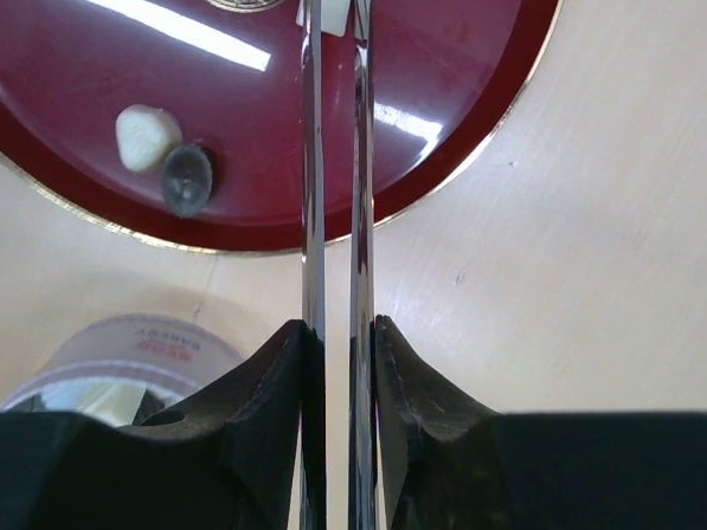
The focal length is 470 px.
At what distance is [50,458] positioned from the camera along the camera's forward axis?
0.105ft

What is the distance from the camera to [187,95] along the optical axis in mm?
233

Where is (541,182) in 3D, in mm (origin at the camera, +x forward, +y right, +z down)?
(272, 110, -48)

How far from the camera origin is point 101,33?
219mm

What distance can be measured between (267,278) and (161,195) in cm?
7.3

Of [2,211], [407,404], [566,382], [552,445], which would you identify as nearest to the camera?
[552,445]

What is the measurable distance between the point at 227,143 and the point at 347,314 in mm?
118

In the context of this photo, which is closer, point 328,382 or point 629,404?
point 328,382

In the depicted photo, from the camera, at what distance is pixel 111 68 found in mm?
225

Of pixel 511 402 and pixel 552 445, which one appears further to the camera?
pixel 511 402

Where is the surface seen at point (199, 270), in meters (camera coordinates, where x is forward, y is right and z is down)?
(0.267, -0.088, 0.003)

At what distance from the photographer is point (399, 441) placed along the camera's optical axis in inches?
2.40

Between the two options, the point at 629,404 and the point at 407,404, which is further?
the point at 629,404

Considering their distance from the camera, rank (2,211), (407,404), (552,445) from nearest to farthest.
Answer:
(552,445), (407,404), (2,211)

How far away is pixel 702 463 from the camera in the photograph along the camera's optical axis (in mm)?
31

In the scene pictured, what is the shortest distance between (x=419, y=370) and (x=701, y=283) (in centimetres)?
30.3

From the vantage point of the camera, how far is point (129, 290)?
26.6cm

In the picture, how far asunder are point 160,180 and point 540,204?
21.4 cm

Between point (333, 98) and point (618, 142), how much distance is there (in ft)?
0.551

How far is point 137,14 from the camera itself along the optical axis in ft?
0.717

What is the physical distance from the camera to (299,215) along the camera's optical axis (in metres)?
0.257

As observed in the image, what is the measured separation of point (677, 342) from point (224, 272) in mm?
309

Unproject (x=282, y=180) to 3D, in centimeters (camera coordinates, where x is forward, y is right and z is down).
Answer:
(25.1, -3.8, -4.5)
